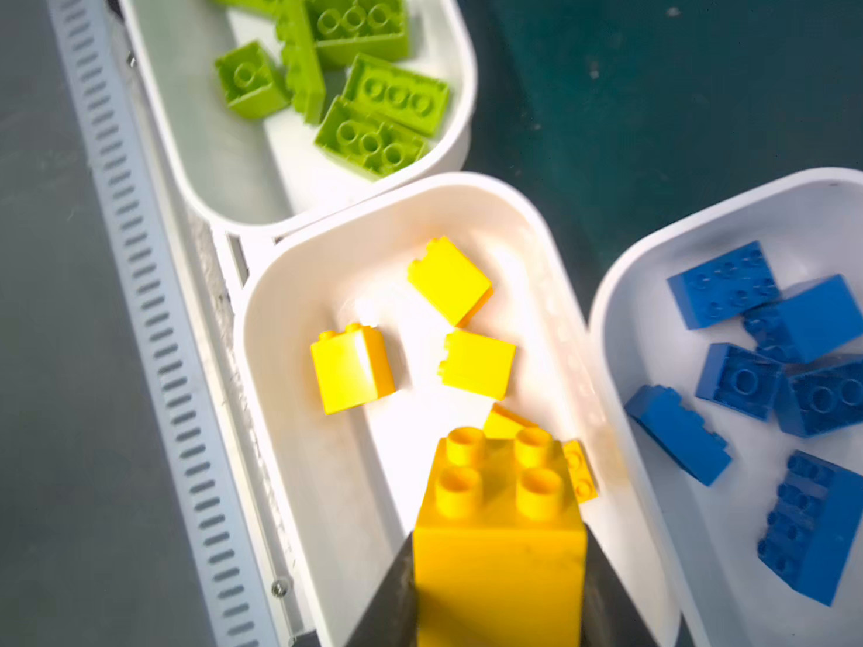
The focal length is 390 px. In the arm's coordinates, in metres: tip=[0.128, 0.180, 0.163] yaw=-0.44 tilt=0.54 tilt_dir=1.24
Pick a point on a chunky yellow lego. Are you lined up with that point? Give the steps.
Chunky yellow lego: at (499, 547)
Where the gripper would land: (485, 552)
Gap right in the image ≈ 0.004 m
Gap up in the image ≈ 0.011 m
Image right, in the arm's axes = (cos(yaw), sin(yaw)) = (cos(-0.44), sin(-0.44)) = (0.905, -0.426)
Image up, in the arm's axes = (-sin(yaw), cos(yaw)) = (0.426, 0.905)
Move = gap right × image right + gap up × image up = 0.004 × (0.905, -0.426) + 0.011 × (0.426, 0.905) = (0.008, 0.008) m
New position = tip + move = (0.128, 0.180) + (0.008, 0.008) = (0.136, 0.188) m
Distance to move = √(0.008² + 0.008²) = 0.011 m
Lined up (within 0.02 m)? 0.011 < 0.02, so yes
